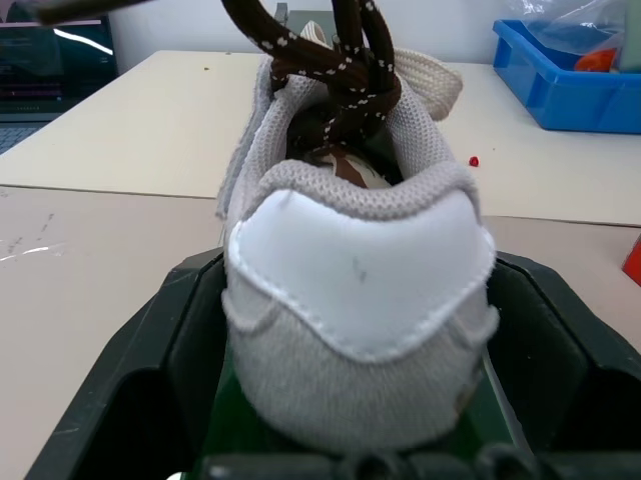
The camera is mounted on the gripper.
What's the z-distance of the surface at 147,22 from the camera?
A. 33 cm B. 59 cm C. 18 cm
B
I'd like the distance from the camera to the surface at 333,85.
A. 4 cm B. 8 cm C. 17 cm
B
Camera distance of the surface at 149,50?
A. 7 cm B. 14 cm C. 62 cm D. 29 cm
C
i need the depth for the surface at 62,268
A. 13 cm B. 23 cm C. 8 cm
B
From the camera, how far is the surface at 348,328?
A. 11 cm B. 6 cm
B
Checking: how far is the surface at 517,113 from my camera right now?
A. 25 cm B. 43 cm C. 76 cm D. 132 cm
B
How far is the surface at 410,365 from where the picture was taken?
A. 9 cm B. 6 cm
B
